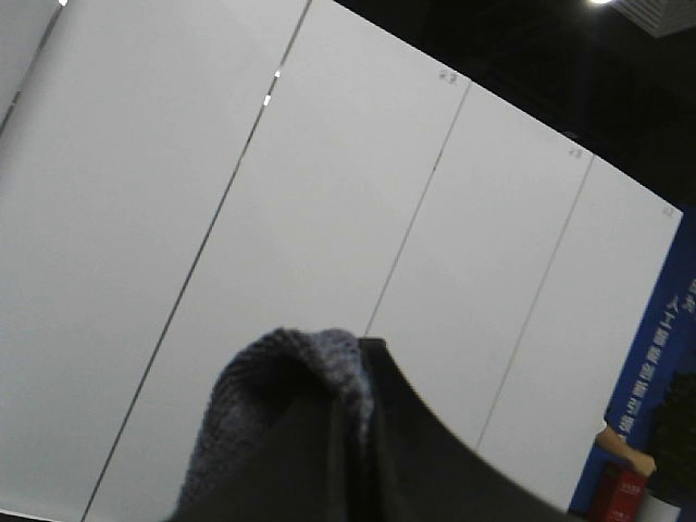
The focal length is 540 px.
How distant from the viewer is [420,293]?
48.36 inches

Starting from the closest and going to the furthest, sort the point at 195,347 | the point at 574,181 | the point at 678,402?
1. the point at 195,347
2. the point at 574,181
3. the point at 678,402

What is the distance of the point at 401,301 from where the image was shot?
121.5cm

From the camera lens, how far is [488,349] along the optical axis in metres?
1.305

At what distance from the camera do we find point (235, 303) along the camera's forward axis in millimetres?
1081

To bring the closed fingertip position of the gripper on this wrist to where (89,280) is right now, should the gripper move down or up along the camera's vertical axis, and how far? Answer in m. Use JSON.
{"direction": "down", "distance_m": 0.047}

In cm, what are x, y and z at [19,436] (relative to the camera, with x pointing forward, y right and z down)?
(97.5, -58.9, 35.9)

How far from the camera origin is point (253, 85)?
1064mm

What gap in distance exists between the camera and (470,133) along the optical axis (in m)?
1.231

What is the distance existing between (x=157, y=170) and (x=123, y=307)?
0.872 ft

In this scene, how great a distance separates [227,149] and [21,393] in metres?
0.578

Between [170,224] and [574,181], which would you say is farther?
[574,181]

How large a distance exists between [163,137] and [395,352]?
0.672m

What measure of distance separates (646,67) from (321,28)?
2867 mm

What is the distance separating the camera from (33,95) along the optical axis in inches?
37.34

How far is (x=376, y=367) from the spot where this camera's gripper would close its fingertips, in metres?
0.021

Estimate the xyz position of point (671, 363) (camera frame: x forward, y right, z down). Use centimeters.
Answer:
(366.9, 220.4, 85.7)

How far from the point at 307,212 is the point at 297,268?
118mm

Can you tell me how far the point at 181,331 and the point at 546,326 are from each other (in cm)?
87.7

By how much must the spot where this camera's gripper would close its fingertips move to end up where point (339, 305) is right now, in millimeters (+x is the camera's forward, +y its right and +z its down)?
(1038, -13, 115)

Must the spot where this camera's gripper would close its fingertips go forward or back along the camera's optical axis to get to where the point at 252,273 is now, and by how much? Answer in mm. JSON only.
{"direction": "forward", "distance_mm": 969}

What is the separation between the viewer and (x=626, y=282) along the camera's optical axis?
4.667 ft

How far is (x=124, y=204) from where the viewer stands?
3.300ft

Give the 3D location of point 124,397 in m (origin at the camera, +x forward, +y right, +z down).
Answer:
(1.029, -0.421, 0.305)

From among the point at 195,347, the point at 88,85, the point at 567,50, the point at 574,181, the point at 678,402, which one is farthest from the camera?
the point at 678,402

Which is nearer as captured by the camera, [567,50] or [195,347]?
[195,347]

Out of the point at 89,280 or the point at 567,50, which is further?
the point at 567,50
